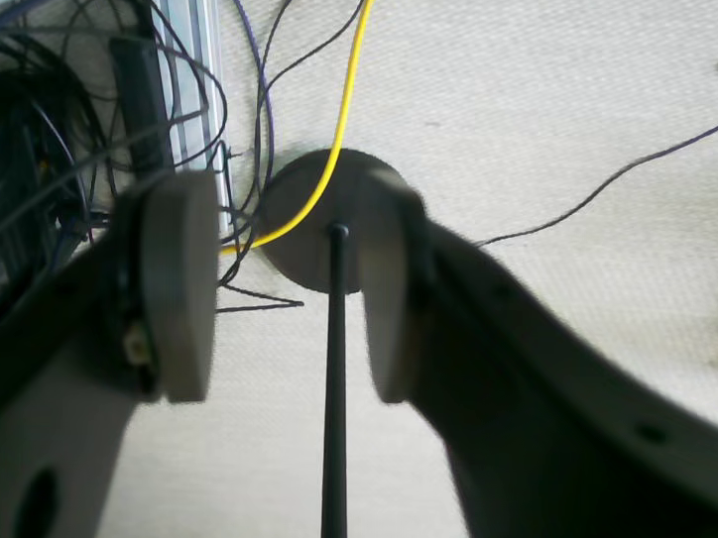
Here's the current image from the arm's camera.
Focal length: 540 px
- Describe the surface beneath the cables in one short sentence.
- It is a pale, off-white surface with a woven, carpet-like texture.
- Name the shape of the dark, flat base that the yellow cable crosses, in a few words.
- Round, like a disc
- Is the point at column 230, row 491 located more distant from the camera compared to the point at column 231, row 241? True or false?
- true
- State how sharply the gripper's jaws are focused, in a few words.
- Blurry and out of focus
